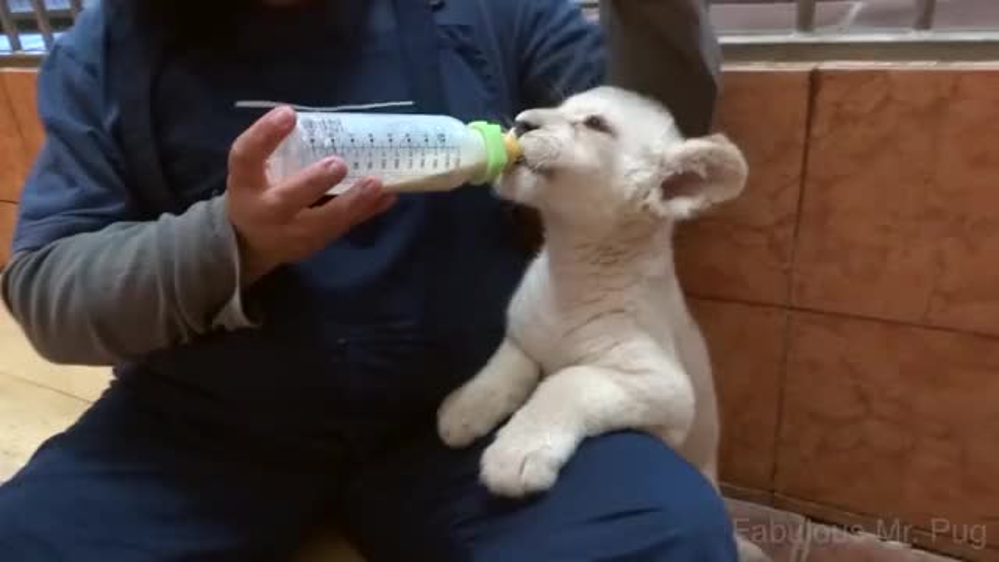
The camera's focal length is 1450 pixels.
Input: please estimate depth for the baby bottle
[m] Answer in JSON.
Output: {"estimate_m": 1.13}
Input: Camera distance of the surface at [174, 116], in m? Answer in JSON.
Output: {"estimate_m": 1.28}
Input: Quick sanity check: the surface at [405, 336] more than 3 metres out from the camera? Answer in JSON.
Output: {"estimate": false}
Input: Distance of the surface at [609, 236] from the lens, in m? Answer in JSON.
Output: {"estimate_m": 1.24}
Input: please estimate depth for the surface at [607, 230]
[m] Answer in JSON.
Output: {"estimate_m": 1.23}
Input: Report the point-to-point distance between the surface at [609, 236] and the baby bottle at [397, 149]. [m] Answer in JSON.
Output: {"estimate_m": 0.21}
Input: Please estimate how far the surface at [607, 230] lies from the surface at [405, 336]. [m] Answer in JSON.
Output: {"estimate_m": 0.20}
